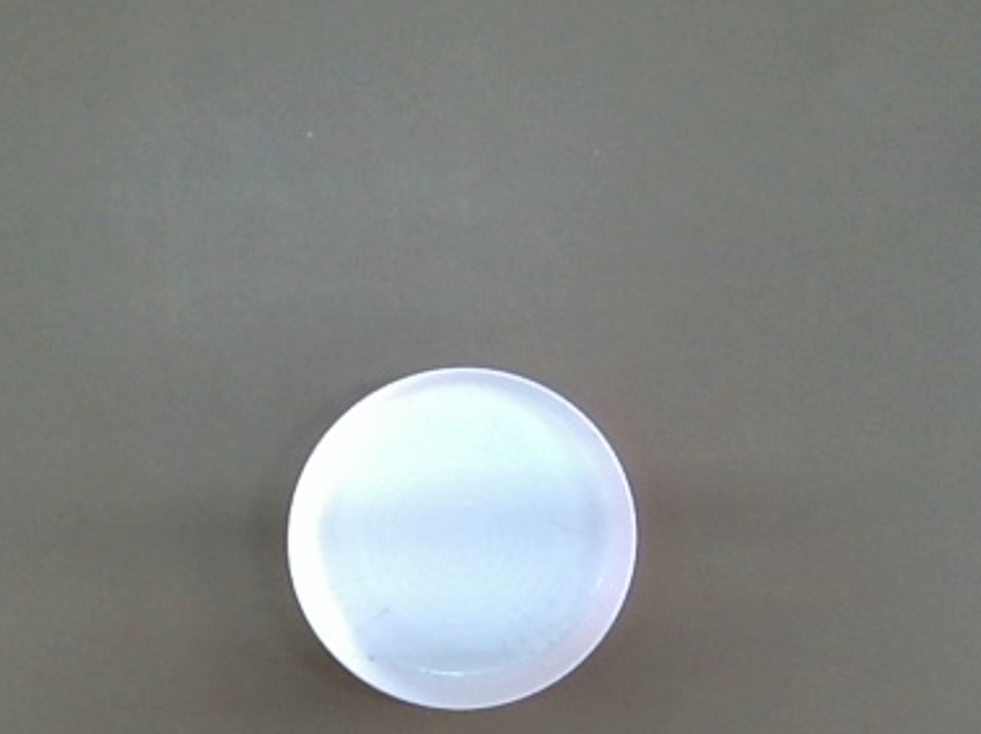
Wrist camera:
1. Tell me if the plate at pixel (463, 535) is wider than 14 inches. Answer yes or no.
No
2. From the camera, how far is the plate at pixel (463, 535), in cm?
Approx. 54.8 centimeters
